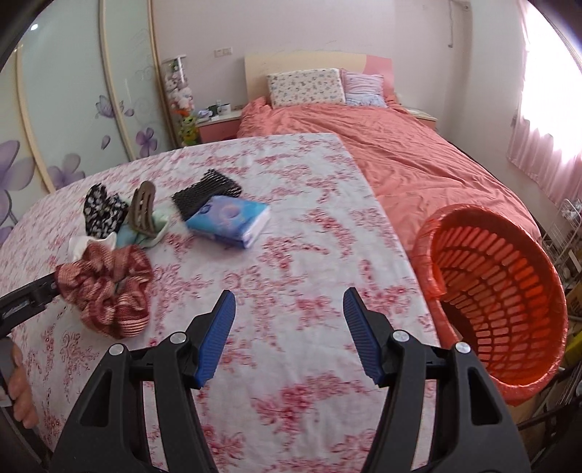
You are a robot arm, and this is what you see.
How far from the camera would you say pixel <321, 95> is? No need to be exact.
Around 169cm.
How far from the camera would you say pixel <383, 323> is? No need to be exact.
Around 8cm.
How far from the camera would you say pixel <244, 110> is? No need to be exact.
Around 168cm.
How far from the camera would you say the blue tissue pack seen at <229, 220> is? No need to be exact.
Around 21cm.
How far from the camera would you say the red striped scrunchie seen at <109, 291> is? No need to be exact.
Around 13cm.
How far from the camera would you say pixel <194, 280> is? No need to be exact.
Around 18cm.
